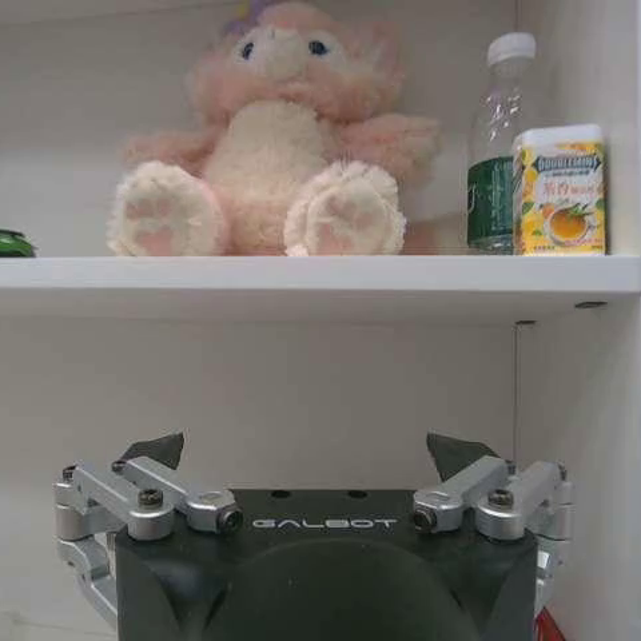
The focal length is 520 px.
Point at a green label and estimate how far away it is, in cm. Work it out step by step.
Position in the image: (490, 176)
Edges: (490, 159), (490, 237)
Size in pixels = 237 - 159 = 78 px
Actual size: about 5.3 cm
Distance = focal length * actual size / size in pixels = 520 * 5.3 / 78 = 35.3 cm
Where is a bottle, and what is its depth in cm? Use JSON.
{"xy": [502, 114], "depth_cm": 36.2}
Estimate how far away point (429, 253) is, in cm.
45.2
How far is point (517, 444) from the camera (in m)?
0.467
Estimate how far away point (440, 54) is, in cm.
50.8
